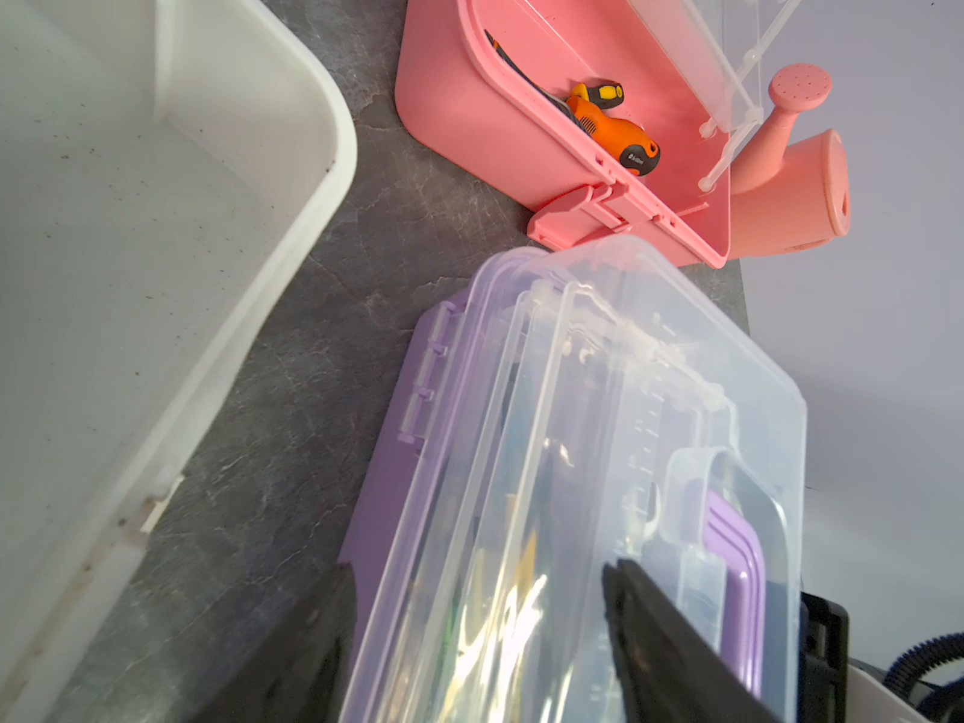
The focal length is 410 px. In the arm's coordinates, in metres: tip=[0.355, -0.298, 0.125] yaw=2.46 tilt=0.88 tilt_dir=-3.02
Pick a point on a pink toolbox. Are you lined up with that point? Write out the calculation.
Pink toolbox: at (484, 124)
Where the gripper would land if lowered vertically: (314, 506)
Gap right in the image ≈ 0.056 m
Gap up in the image ≈ 0.165 m
Image right, in the arm's axes = (cos(yaw), sin(yaw)) = (cos(2.46), sin(2.46)) = (-0.777, 0.630)
Image up, in the arm's axes = (-sin(yaw), cos(yaw)) = (-0.630, -0.777)
Move = gap right · image right + gap up · image up = 0.056 · (-0.777, 0.630) + 0.165 · (-0.630, -0.777) = (-0.147, -0.093) m
Target = tip + move = (0.355, -0.298) + (-0.147, -0.093) = (0.208, -0.391) m
Distance to move = √((-0.147)² + (-0.093)²) = 0.174 m
Lined up (within 0.02 m)? 0.174 ≥ 0.02, so no
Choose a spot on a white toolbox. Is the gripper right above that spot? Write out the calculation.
White toolbox: at (76, 250)
Where the gripper would land if lowered vertically: (314, 506)
Gap right in the image ≈ -0.081 m
Gap up in the image ≈ 0.087 m
Image right, in the arm's axes = (cos(yaw), sin(yaw)) = (cos(2.46), sin(2.46)) = (-0.777, 0.630)
Image up, in the arm's axes = (-sin(yaw), cos(yaw)) = (-0.630, -0.777)
Move = gap right · image right + gap up · image up = -0.081 · (-0.777, 0.630) + 0.087 · (-0.630, -0.777) = (0.008, -0.119) m
Target = tip + move = (0.355, -0.298) + (0.008, -0.119) = (0.363, -0.417) m
Distance to move = √(0.008² + (-0.119)²) = 0.119 m
Lined up (within 0.02 m)? 0.119 ≥ 0.02, so no
